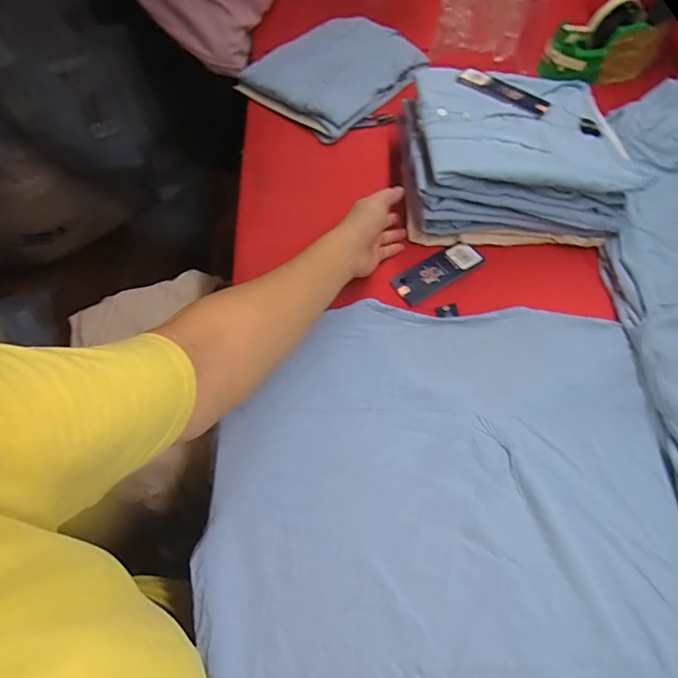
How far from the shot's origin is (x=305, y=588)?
386 mm

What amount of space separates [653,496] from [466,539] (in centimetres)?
18.7

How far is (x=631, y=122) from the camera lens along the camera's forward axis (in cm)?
65.6

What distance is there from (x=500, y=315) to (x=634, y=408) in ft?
0.56

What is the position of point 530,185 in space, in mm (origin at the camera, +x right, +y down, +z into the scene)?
(217, -169, 525)

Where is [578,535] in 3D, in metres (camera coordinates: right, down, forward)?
(0.223, 0.184, 0.402)

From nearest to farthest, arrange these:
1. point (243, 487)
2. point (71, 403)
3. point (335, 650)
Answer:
point (71, 403) < point (335, 650) < point (243, 487)

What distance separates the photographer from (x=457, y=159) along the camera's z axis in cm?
51.9

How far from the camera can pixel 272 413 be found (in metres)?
0.47

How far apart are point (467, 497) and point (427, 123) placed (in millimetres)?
424

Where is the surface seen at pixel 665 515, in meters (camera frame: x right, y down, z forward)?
(0.311, 0.169, 0.412)

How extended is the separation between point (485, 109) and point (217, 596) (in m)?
0.61

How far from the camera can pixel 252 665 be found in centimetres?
35.1

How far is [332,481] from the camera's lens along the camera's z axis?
0.44 meters

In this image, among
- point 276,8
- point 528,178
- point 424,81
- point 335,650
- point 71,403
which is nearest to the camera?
point 71,403

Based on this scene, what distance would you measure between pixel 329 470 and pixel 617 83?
0.82 metres

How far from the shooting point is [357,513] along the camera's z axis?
16.62 inches

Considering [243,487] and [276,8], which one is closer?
[243,487]

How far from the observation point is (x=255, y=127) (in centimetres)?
68.4

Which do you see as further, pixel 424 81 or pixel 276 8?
pixel 276 8

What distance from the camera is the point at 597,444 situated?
447mm

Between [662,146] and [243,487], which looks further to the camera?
[662,146]

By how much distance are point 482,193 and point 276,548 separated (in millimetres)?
445
